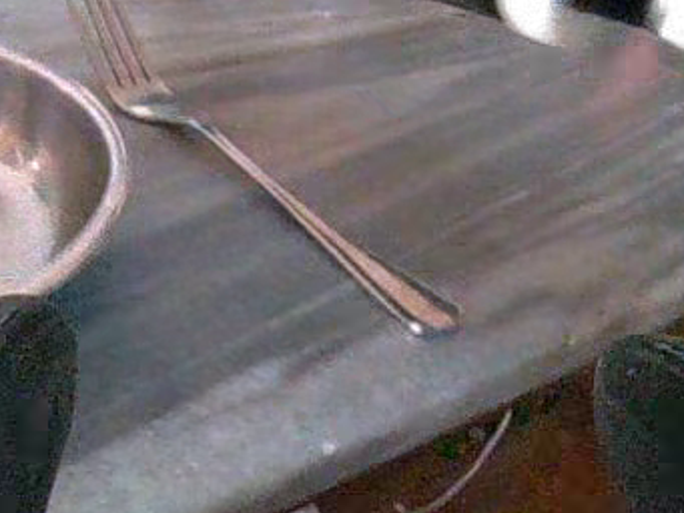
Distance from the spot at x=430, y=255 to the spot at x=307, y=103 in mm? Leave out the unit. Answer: 104
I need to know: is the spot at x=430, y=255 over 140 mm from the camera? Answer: Yes
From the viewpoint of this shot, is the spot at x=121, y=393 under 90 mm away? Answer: No
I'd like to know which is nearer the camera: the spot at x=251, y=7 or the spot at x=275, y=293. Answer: spot at x=275, y=293
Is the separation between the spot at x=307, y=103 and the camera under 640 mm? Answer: Yes
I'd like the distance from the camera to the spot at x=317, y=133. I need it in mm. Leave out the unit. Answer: 312
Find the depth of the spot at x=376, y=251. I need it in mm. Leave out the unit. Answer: 255
